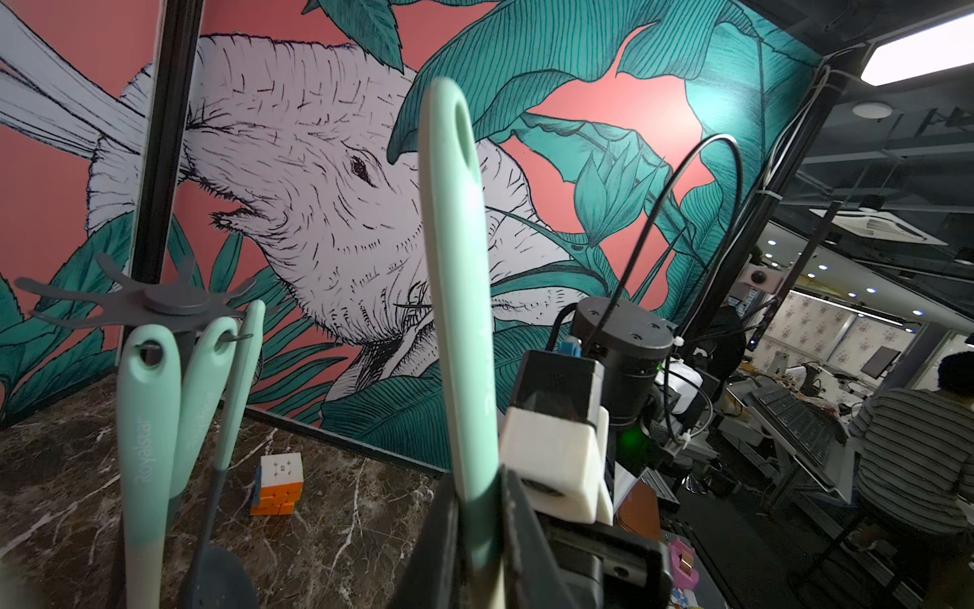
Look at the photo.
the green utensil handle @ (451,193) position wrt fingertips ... left: 0.005 meters, up: 0.076 meters and back: 0.001 meters
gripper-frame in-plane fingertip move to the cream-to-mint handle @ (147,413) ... left: 0.149 meters and down: 0.026 meters
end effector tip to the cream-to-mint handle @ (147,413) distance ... 0.160 meters
